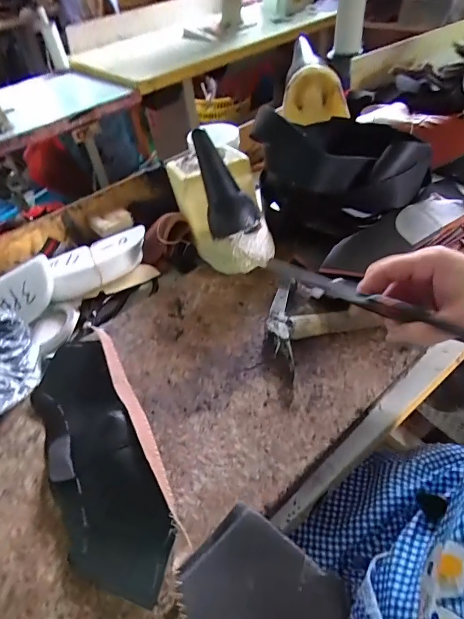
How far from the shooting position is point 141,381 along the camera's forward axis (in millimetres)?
441

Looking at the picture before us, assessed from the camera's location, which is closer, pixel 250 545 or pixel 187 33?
pixel 250 545

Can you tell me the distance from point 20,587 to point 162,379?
212 mm

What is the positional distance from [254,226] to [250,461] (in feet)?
0.960

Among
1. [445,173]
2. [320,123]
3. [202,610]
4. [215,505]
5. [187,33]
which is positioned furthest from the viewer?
[187,33]

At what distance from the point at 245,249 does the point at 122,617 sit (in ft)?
1.280

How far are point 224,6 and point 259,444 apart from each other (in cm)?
225.1

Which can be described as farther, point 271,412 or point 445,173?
point 445,173

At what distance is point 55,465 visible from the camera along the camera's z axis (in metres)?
0.365

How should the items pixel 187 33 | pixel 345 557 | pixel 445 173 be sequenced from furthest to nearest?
pixel 187 33 > pixel 445 173 > pixel 345 557

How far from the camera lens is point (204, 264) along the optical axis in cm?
57.7

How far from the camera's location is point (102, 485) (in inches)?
13.40

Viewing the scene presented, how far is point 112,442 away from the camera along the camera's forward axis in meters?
0.363

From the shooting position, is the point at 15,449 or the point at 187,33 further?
the point at 187,33

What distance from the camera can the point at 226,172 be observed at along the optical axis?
1.655ft

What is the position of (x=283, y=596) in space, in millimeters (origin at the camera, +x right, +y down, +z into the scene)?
(32, 177, 242)

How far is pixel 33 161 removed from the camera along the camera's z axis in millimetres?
1933

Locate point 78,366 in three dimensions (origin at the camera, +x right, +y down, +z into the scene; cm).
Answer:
(-17.8, 6.6, 45.5)

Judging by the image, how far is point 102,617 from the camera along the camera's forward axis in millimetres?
297

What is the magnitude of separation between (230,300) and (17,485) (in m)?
0.304

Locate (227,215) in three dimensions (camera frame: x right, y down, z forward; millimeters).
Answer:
(-6, -124, 518)

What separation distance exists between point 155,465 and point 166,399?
0.345ft

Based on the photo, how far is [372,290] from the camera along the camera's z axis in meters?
0.326
